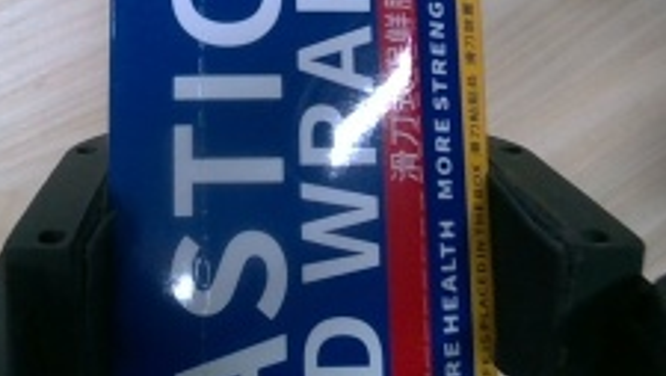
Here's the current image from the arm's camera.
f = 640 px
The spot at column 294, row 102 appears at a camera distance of 8.7 cm.
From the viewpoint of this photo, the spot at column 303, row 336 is 8.5 cm away.
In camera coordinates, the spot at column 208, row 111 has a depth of 8.5 cm.
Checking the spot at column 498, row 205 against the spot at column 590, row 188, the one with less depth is the spot at column 498, row 205.
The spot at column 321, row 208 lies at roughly 8.7 cm from the camera.
